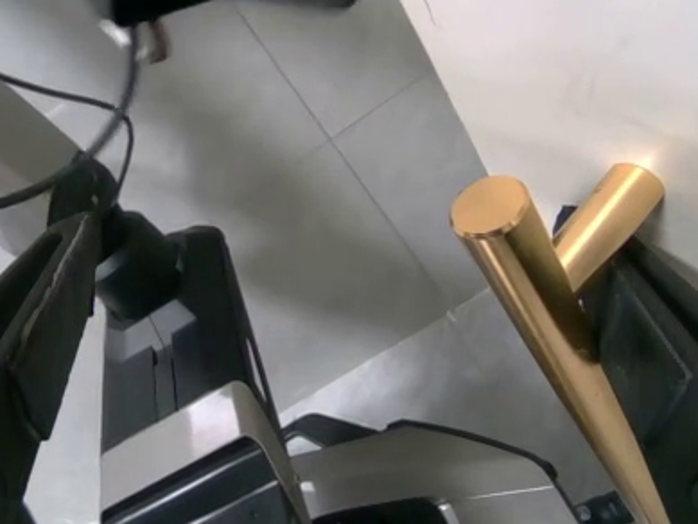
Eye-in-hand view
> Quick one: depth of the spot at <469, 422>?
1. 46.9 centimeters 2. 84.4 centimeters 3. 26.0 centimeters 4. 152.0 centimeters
2
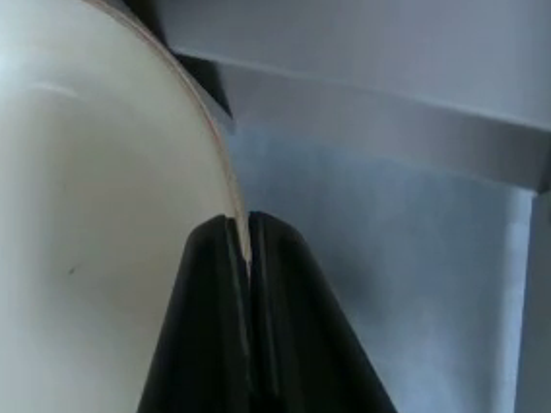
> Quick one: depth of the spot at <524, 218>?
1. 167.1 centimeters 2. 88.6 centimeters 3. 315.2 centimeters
2
